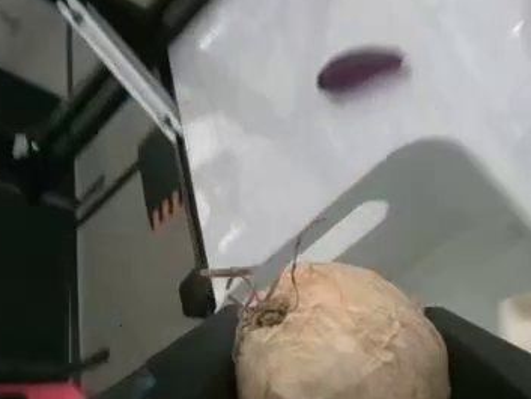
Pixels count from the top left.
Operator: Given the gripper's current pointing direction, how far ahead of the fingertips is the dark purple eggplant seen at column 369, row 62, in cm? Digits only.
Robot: 23.4
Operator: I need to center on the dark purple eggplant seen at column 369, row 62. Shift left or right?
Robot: right
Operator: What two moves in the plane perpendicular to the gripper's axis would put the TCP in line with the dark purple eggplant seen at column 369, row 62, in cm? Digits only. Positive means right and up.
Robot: (3.8, 5.3)
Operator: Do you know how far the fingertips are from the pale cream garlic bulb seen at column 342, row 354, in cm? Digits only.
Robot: 2.8
